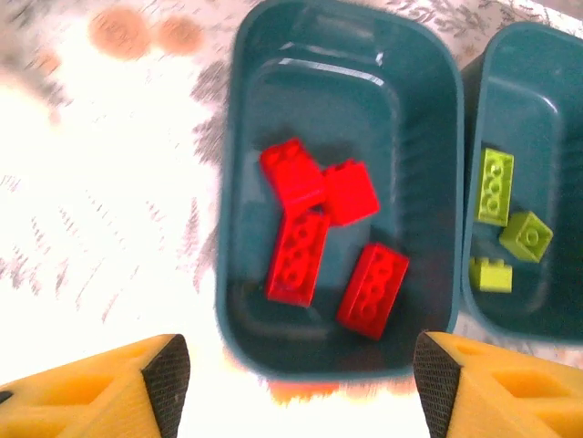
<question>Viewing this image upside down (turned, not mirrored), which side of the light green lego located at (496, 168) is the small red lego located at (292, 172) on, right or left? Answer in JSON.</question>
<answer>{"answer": "right"}</answer>
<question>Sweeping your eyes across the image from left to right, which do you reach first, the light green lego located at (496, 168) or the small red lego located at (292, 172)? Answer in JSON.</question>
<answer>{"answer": "the small red lego"}</answer>
